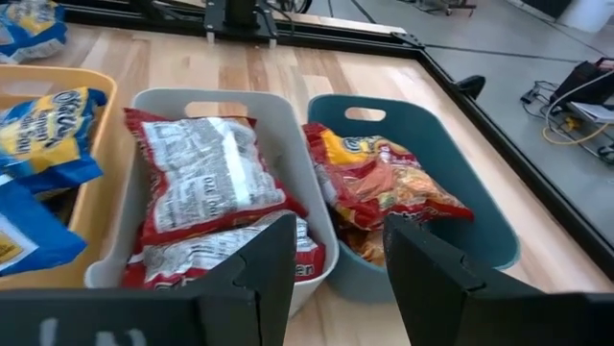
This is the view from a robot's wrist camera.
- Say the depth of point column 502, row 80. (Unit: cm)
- about 356 centimetres
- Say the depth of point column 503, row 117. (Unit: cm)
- about 290 centimetres
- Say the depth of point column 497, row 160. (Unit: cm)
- about 47 centimetres
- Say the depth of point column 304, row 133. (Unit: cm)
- about 27 centimetres
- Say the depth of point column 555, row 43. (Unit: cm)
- about 496 centimetres
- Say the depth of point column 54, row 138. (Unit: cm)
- about 20 centimetres
